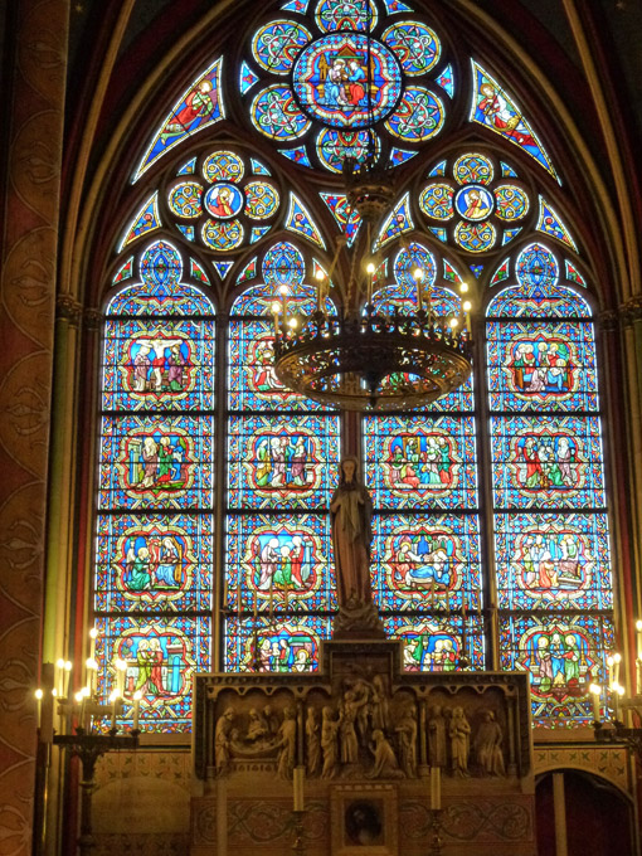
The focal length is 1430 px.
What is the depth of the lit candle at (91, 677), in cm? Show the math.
Endpoints: (92, 657), (92, 697)
Physical size ≈ 40.7 cm
Size in pixels = 697 - 657 = 40 px
Distance = focal length · physical size / size in pixels = 1430 · 40.7 / 40 = 1455.0 cm
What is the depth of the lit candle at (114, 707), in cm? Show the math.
Endpoints: (116, 688), (112, 731)
Physical size ≈ 39.7 cm
Size in pixels = √((116 - 112)² + (731 - 688)²) = 43 px
Distance = focal length · physical size / size in pixels = 1430 · 39.7 / 43 = 1320.3 cm
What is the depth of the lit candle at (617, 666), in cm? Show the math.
Endpoints: (617, 652), (617, 683)
Physical size ≈ 33.2 cm
Size in pixels = 683 - 652 = 31 px
Distance = focal length · physical size / size in pixels = 1430 · 33.2 / 31 = 1531.5 cm
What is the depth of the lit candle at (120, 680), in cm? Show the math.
Endpoints: (120, 658), (120, 697)
Physical size ≈ 39.2 cm
Size in pixels = 697 - 658 = 39 px
Distance = focal length · physical size / size in pixels = 1430 · 39.2 / 39 = 1437.3 cm
